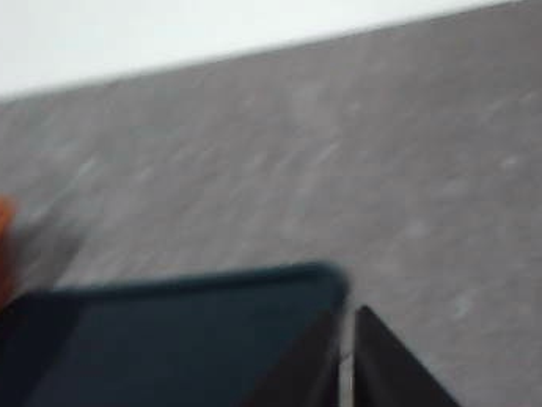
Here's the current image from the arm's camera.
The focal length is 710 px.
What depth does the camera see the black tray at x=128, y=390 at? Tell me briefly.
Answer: About 0.446 m from the camera.
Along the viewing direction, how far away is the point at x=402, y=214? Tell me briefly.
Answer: About 0.484 m from the camera.
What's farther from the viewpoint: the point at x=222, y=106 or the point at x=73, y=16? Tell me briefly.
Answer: The point at x=73, y=16 lies farther out.
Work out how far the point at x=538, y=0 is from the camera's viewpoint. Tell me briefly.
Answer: The camera is 0.661 m from the point at x=538, y=0.
